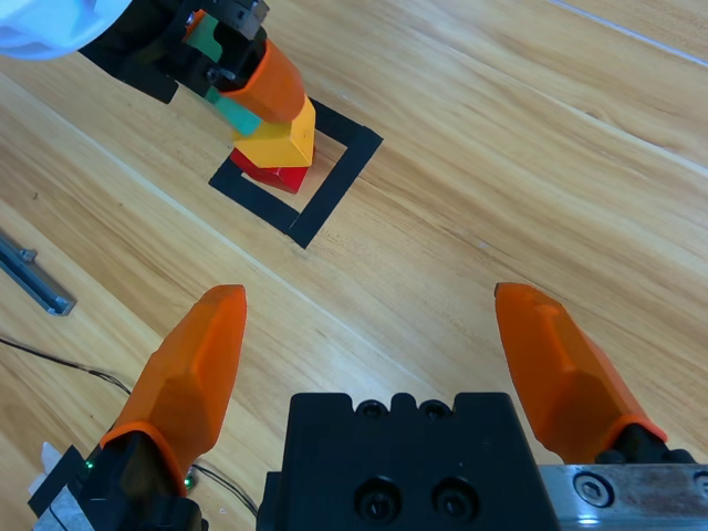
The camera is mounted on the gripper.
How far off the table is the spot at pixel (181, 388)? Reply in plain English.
Measured up from the table, the spot at pixel (181, 388) is at 21.1cm.
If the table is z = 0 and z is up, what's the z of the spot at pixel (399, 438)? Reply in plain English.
Measured up from the table, the spot at pixel (399, 438) is at 22.5cm.
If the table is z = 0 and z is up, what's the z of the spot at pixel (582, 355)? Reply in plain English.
The spot at pixel (582, 355) is 19.0cm above the table.
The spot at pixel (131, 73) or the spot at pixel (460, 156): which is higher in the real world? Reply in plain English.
The one that's higher is the spot at pixel (131, 73).
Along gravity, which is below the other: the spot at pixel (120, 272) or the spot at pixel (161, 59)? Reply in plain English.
Of the spot at pixel (120, 272) and the spot at pixel (161, 59), the spot at pixel (120, 272) is lower.
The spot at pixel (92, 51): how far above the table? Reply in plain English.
The spot at pixel (92, 51) is 18.1cm above the table.
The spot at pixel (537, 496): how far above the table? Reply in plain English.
Measured up from the table, the spot at pixel (537, 496) is at 22.9cm.
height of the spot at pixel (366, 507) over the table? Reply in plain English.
The spot at pixel (366, 507) is 23.2cm above the table.
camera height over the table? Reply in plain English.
The camera is 30.2cm above the table.
